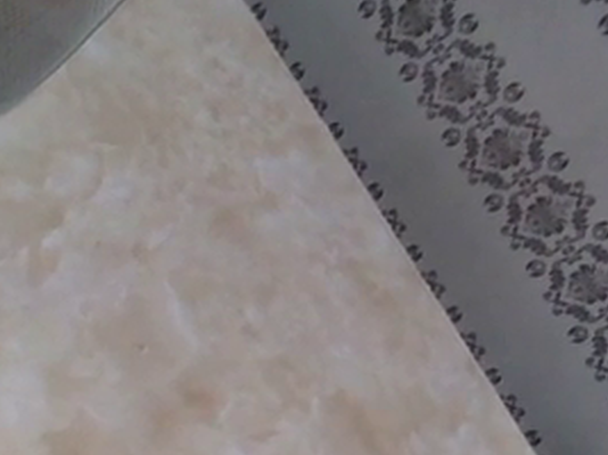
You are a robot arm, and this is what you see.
Please give distance of the point at (335, 85) from the point at (467, 321). [millimeters] Number only.

219

Calculate the distance from the point at (217, 133) to the point at (358, 35). [millimeters] Number only.

209

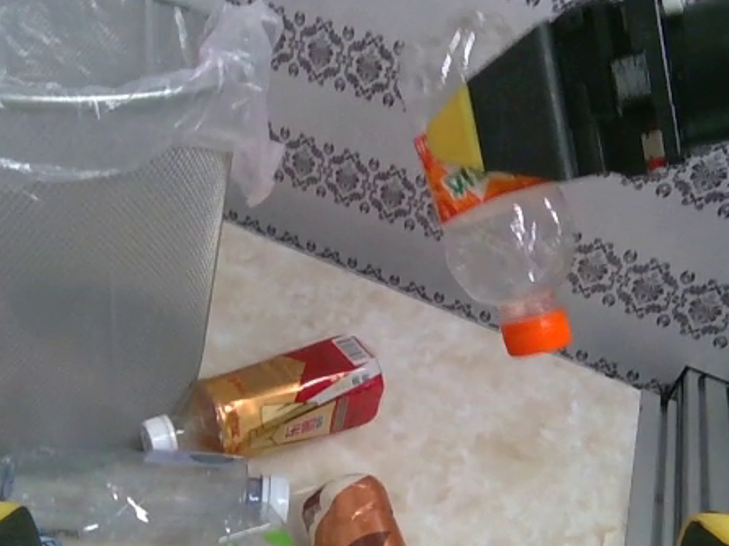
Please give distance of the red-label bottle at (273, 398) from the orange label at (493, 188). [millimeters] Number only.

246

Calculate the distance from the point at (83, 321) to the point at (108, 209). [millimeters] Number only.

77

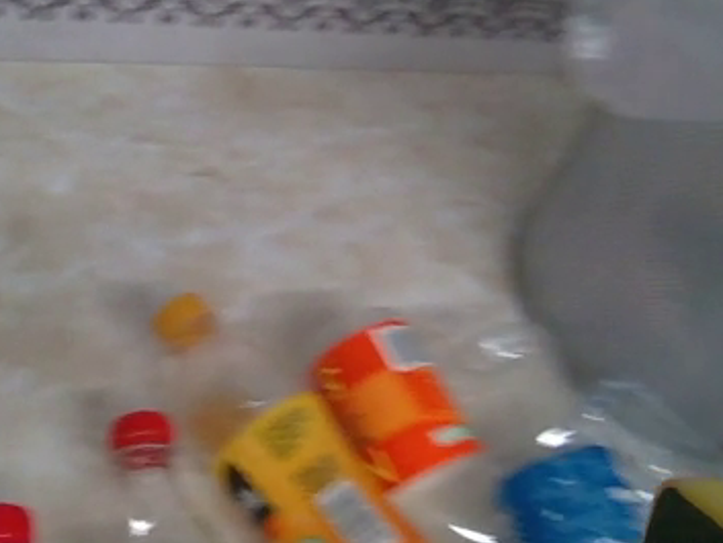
Please give distance of the point at (635, 220) from the point at (113, 492). [millimeters] Number only.

298

Calculate the distance from the point at (482, 193) to the point at (607, 359). [millimeters] Number only.

163

